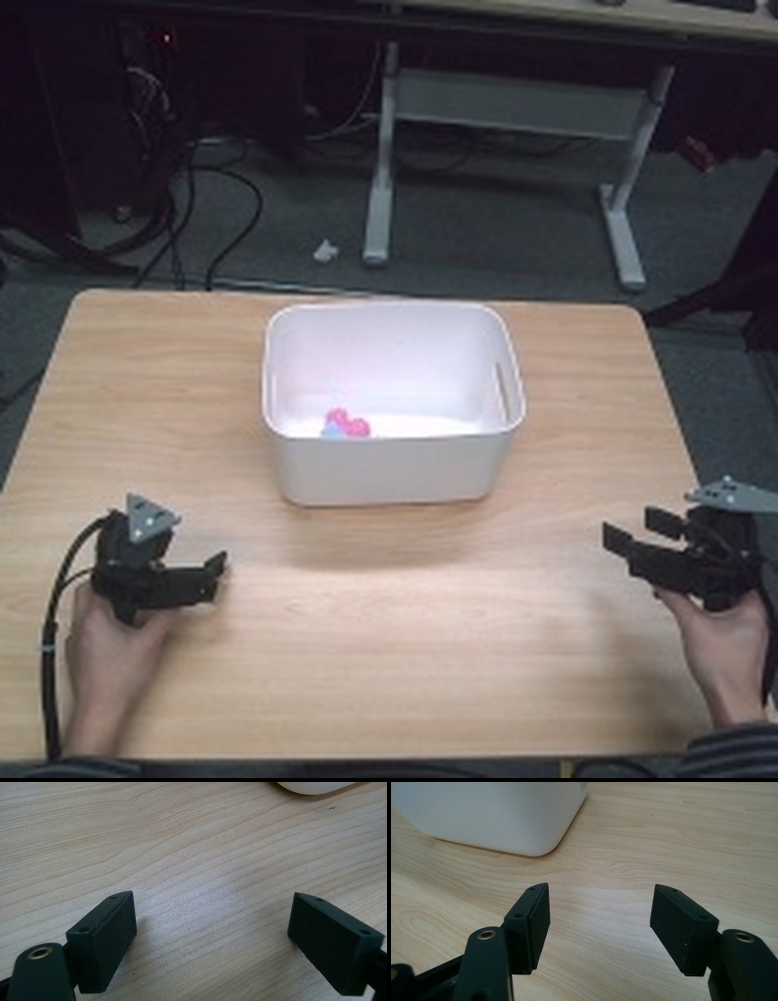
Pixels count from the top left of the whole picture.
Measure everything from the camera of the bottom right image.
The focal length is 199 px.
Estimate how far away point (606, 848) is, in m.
0.253
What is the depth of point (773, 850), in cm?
21.6
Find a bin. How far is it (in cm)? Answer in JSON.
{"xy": [491, 813], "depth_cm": 20.0}
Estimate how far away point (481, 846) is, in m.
0.267
